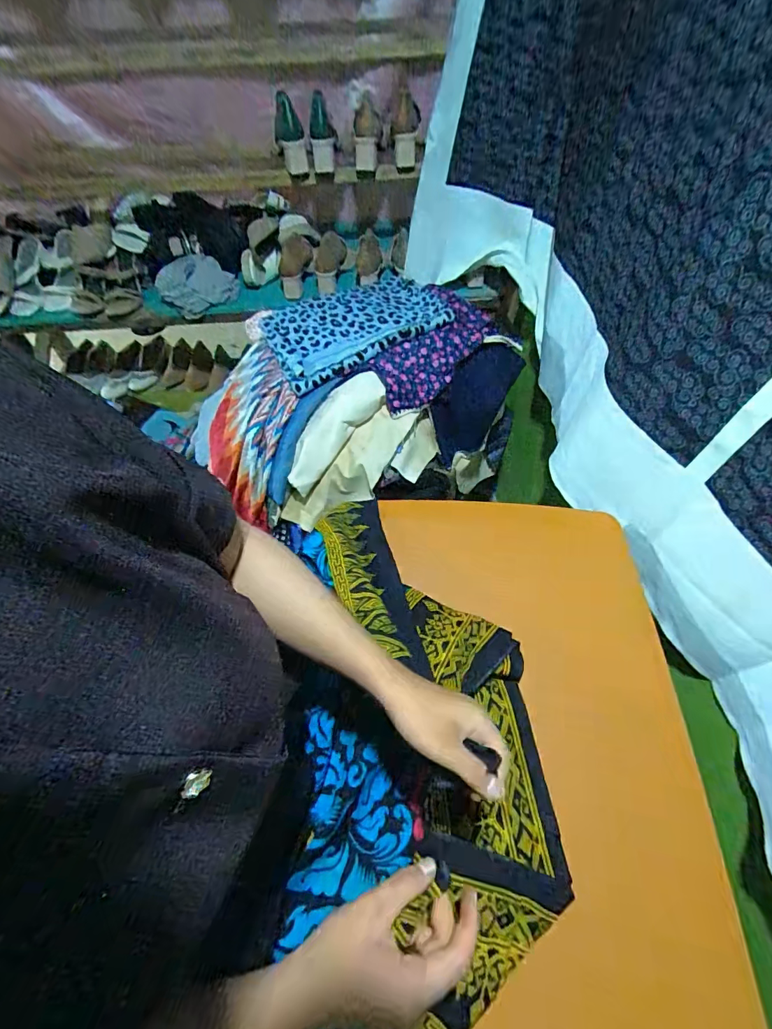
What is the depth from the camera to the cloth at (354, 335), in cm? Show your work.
Opposite edges: (280, 368), (436, 291)
Actual size across the view ≈ 36.9 cm
Apparent size = √((436 - 280)² + (368 - 291)²) = 174 px
Focal length ≈ 420 px
Distance from the camera = focal length × actual size / apparent size = 420 × 36.9 / 174 = 89.1 cm
